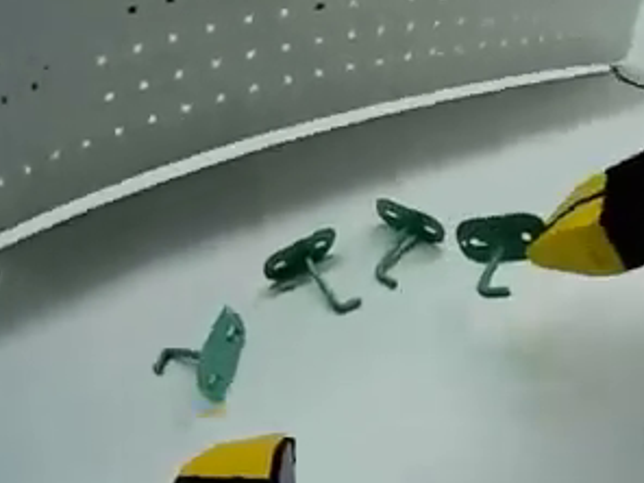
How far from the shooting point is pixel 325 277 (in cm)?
25.5

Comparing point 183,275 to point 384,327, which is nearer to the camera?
point 384,327

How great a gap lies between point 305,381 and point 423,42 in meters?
0.279

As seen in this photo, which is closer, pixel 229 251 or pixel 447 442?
pixel 447 442

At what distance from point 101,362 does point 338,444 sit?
5.39 inches

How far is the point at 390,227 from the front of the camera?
10.91 inches

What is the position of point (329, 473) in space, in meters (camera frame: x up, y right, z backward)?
(-0.096, -0.003, -0.177)

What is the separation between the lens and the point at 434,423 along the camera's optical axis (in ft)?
0.609

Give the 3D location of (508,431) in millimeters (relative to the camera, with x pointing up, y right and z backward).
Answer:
(-84, 75, -176)

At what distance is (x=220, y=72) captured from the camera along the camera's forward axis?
0.998 feet

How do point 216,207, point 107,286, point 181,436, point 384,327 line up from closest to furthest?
point 181,436 < point 384,327 < point 107,286 < point 216,207

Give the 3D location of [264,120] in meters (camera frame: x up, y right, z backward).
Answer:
(0.089, -0.047, -0.341)

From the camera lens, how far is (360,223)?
28.3cm

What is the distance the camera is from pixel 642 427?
161 mm

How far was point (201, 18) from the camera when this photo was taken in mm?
274

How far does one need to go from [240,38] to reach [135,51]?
0.241 feet

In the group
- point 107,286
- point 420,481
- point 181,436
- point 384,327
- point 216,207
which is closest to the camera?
point 420,481

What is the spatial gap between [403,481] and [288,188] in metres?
0.204

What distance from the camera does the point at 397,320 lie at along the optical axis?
0.228m

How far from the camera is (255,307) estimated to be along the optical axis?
0.801 feet

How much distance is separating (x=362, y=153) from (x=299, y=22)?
107 millimetres

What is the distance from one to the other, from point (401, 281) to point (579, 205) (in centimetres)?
10.8

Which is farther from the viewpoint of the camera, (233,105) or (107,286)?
(233,105)
